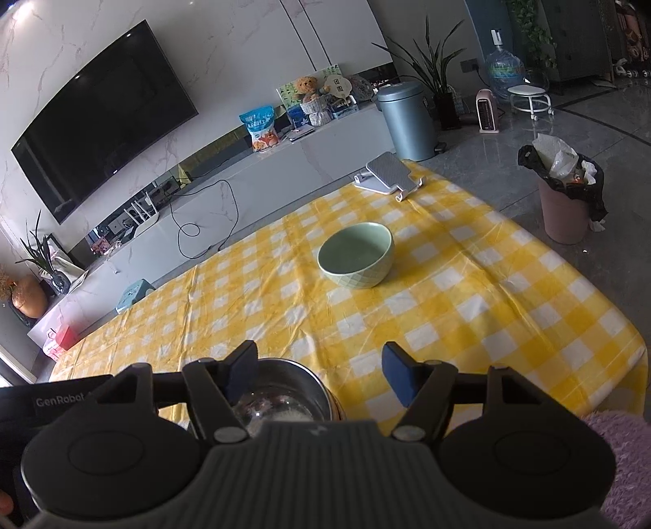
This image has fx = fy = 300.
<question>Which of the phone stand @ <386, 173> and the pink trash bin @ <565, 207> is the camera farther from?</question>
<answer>The pink trash bin is deeper.</answer>
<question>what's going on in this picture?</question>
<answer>a black gripper is held over a table with a pale green bowl and a metal bowl on it, in a room with a tv on the wall.</answer>
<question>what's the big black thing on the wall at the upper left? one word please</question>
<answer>tv</answer>
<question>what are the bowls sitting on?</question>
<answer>they're on a table covered with a yellow and white checked tablecloth.</answer>
